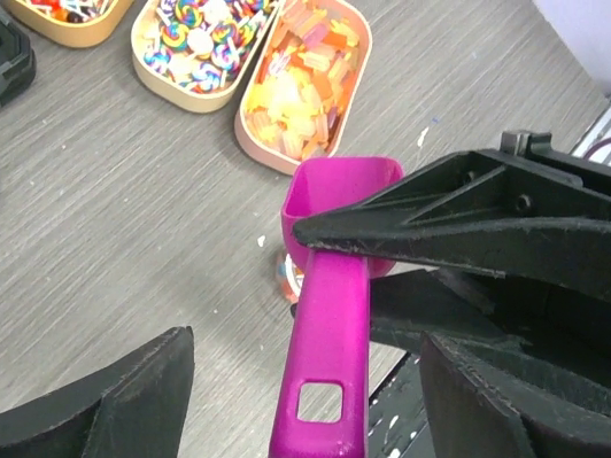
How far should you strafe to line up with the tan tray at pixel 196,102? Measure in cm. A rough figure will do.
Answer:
11 left
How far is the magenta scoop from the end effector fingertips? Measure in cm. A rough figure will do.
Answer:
4
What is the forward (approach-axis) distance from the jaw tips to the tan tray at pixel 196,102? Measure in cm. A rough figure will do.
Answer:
34
